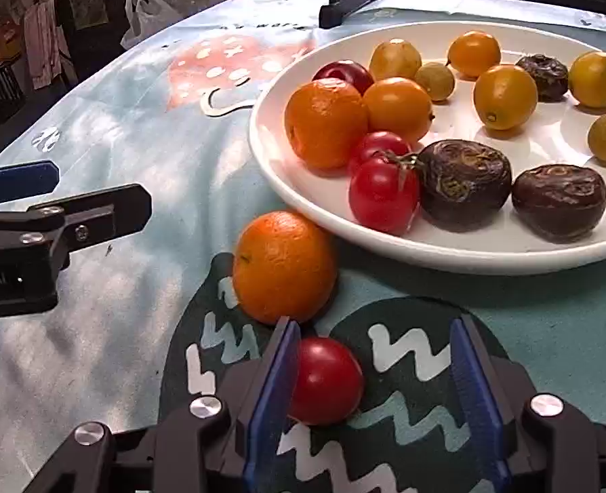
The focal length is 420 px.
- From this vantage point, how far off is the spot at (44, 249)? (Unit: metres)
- 0.095 metres
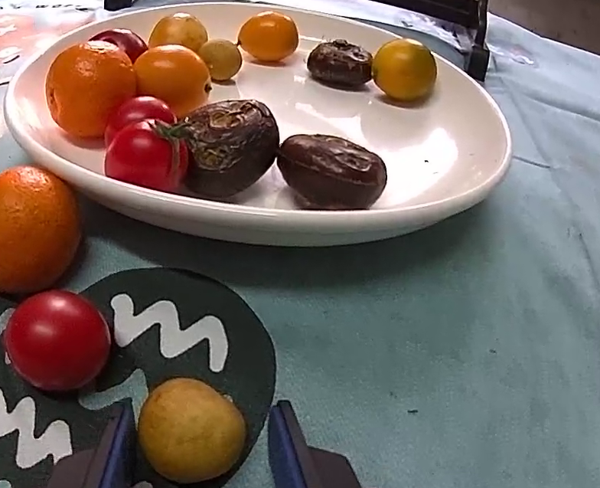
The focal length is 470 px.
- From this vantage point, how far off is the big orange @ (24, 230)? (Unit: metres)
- 0.128 metres
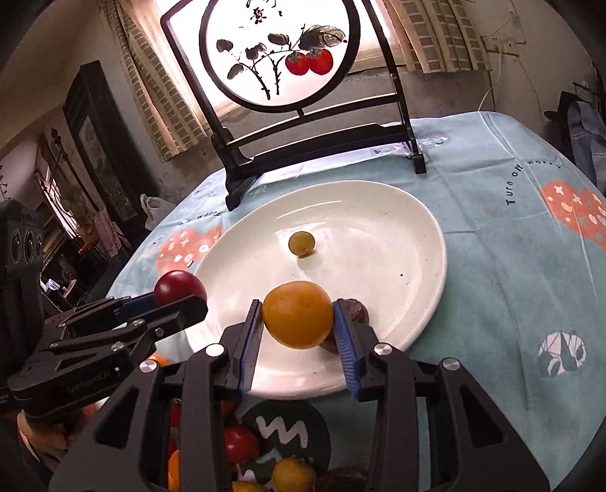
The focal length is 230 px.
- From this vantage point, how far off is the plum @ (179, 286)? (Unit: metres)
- 0.136 metres
